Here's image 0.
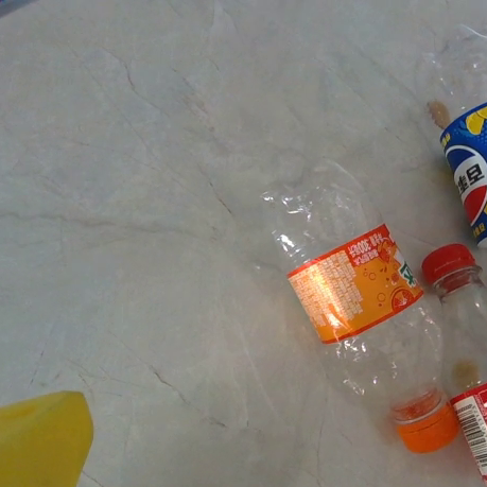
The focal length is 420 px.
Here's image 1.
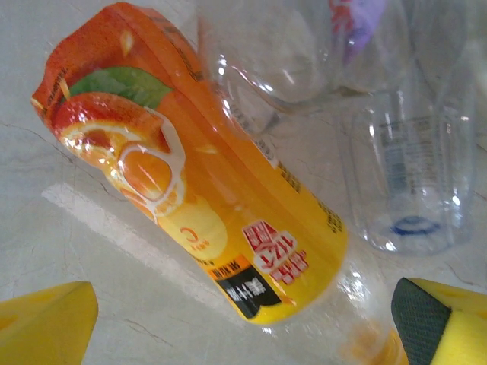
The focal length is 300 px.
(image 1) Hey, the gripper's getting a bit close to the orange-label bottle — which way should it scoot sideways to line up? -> left
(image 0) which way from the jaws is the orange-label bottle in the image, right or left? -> right
